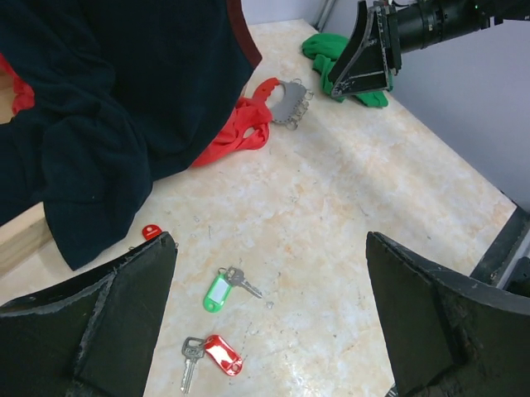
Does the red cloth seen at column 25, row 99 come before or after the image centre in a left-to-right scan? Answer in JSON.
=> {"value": "before"}
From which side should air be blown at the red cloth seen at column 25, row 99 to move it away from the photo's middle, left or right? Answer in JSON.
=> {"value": "right"}
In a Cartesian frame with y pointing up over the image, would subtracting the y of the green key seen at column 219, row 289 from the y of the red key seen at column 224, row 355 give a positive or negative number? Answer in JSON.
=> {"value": "negative"}
